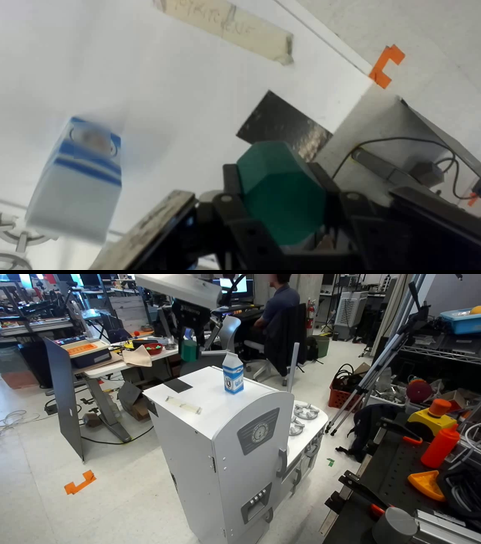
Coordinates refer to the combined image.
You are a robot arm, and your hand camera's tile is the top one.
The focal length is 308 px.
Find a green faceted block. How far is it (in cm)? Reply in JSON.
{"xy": [283, 201], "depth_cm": 13.6}
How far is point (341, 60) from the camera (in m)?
0.269
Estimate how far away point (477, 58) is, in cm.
134.7
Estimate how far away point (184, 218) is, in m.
0.111
